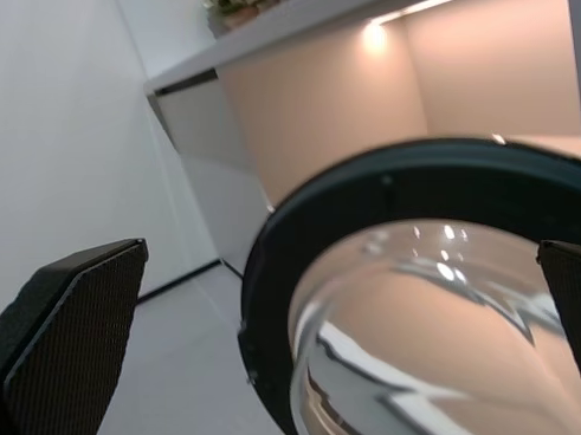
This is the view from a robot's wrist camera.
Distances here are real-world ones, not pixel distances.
the point at (309, 196) / the point at (271, 131) distance: 64.6 cm
the open porthole door located at (450, 312) observed depth: 33.7 cm
the point at (347, 259) depth value: 38.4 cm
